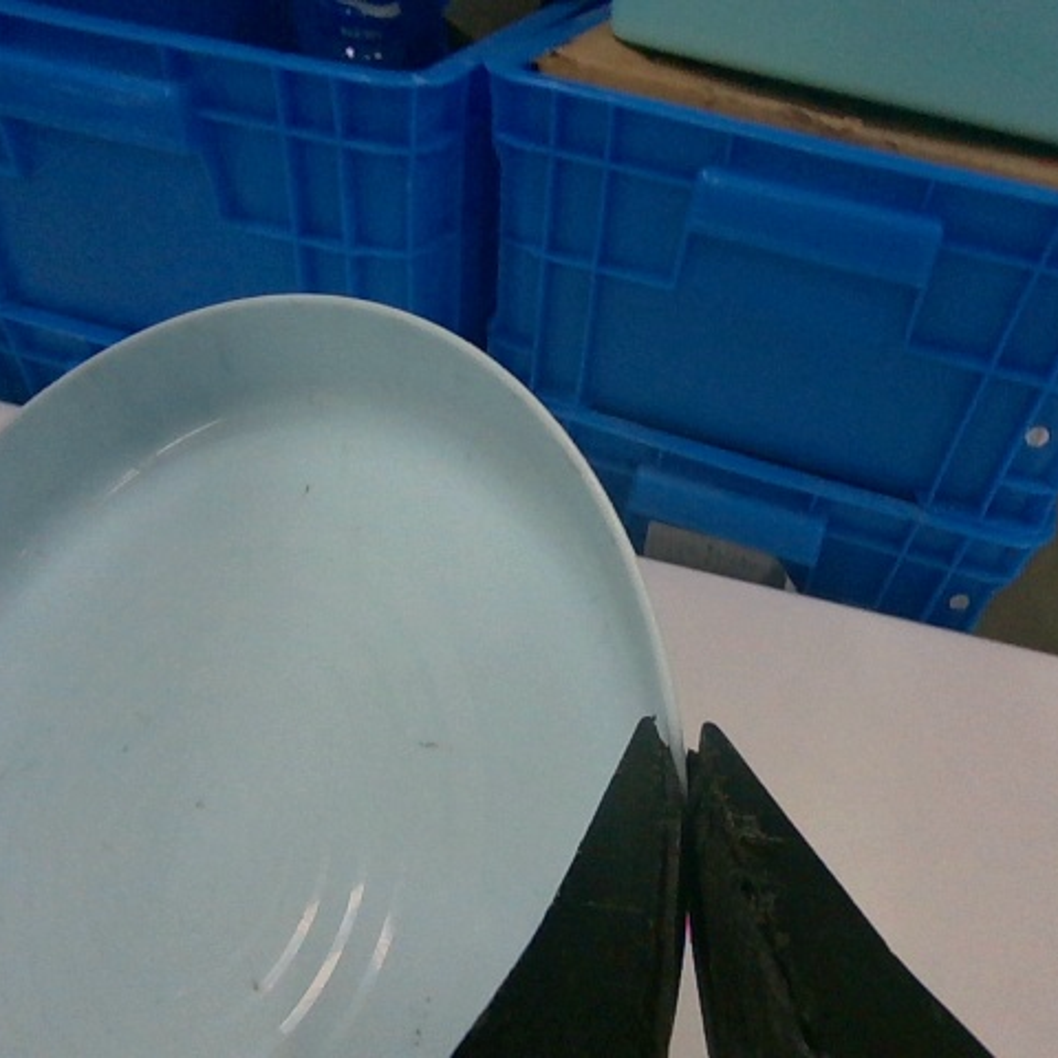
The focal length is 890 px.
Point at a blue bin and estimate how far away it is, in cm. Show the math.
Position in the image: (911, 329)
Edge pixels: (810, 472), (865, 148)
Size in the image = √((865 − 810)² + (472 − 148)²) = 329 px
Physical size ≈ 15.8 cm
Depth = focal length × physical size ÷ size in the image = 890 × 15.8 ÷ 329 = 42.7 cm
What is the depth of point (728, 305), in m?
0.41
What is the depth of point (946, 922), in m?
0.33
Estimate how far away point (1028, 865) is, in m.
0.36
